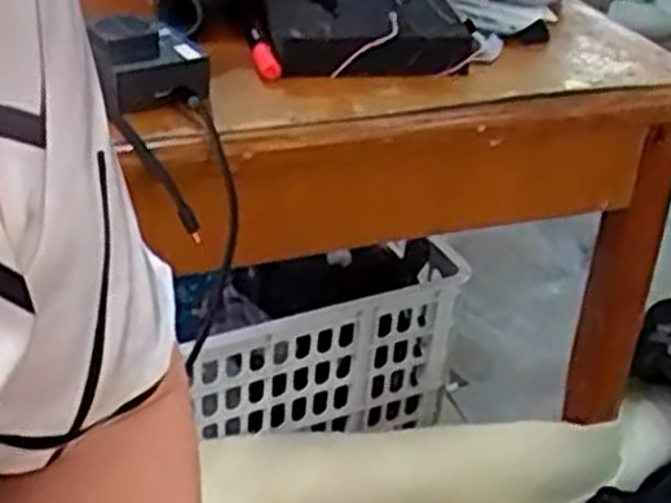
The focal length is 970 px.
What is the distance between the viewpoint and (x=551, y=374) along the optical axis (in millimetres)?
1219

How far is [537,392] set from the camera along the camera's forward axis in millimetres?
1202

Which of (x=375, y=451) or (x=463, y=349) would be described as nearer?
(x=375, y=451)

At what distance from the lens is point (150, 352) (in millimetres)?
366

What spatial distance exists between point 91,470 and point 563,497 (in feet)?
2.314

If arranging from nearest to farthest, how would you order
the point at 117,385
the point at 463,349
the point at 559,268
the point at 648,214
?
the point at 117,385 < the point at 648,214 < the point at 463,349 < the point at 559,268

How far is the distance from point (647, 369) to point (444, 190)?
0.570 meters

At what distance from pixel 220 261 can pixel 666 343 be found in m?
0.720

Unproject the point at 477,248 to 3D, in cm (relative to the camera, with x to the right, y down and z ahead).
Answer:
(20.6, -0.4, 139.6)

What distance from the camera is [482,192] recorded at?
2.386 ft

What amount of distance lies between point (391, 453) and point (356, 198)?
369mm

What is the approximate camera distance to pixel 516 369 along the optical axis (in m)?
1.226

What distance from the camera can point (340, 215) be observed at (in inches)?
30.83

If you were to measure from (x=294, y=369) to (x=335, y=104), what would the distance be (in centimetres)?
40.1

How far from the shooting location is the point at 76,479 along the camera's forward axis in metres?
0.358

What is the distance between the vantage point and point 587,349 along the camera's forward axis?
951 mm

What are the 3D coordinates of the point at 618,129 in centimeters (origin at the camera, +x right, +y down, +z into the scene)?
(22.6, -9.7, 76.0)

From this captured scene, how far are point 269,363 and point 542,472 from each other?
29.7cm

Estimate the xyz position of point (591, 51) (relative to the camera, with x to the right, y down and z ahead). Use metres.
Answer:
(0.219, -0.171, 0.813)

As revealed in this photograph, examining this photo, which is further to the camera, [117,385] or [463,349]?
[463,349]

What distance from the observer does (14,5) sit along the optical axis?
0.773 feet

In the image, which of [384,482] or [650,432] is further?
[650,432]

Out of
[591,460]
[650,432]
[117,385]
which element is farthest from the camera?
[650,432]
